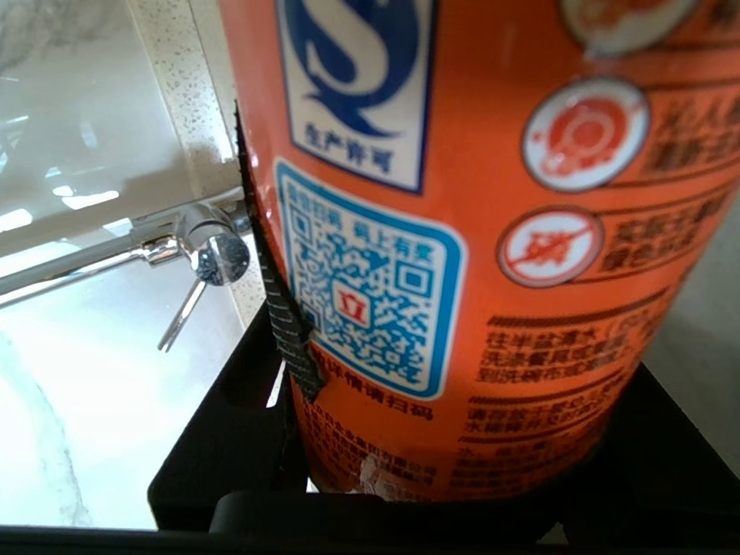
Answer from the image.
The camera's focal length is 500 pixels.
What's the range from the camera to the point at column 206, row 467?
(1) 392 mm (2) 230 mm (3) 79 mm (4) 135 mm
3
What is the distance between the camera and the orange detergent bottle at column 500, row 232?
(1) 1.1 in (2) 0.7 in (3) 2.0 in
3
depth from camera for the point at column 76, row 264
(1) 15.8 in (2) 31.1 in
1
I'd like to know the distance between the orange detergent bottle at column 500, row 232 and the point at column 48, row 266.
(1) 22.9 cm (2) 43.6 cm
2
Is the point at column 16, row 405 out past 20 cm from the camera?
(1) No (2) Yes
2
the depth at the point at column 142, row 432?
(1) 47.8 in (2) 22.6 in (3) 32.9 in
2
